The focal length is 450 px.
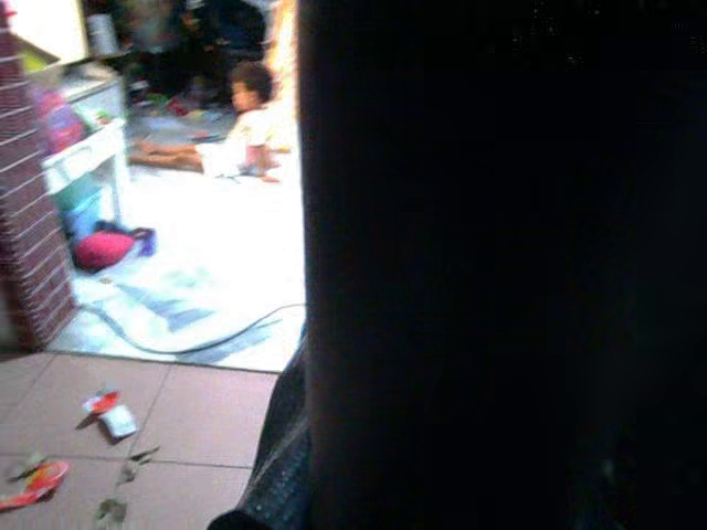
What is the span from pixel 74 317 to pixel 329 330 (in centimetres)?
139.0

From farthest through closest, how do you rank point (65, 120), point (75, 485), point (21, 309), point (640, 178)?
point (65, 120)
point (21, 309)
point (75, 485)
point (640, 178)

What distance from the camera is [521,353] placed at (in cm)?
6.0

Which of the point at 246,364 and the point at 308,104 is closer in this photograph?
the point at 308,104

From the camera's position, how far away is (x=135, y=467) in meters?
0.89

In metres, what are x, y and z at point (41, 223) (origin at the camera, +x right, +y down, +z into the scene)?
(-0.729, -0.083, 1.043)

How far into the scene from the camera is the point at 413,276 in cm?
6.0

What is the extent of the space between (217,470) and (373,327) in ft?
3.22

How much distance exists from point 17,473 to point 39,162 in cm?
65.2

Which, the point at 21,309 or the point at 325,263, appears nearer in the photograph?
the point at 325,263

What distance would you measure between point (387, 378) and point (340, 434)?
1.2cm

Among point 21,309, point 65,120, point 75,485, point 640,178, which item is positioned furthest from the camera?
point 65,120

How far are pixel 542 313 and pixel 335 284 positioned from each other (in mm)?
27

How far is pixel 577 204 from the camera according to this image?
5.0 centimetres

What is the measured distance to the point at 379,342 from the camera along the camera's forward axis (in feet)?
0.20

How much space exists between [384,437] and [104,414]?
1.10 meters

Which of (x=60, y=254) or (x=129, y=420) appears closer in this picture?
(x=129, y=420)

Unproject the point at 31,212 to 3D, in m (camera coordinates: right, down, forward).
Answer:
(-0.724, -0.104, 1.003)

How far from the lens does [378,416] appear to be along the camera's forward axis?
0.06m

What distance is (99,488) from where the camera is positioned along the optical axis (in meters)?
0.85

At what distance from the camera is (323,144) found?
0.182ft

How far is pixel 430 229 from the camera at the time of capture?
0.06 m

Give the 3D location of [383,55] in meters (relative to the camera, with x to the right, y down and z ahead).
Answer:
(0.003, -0.021, 0.046)
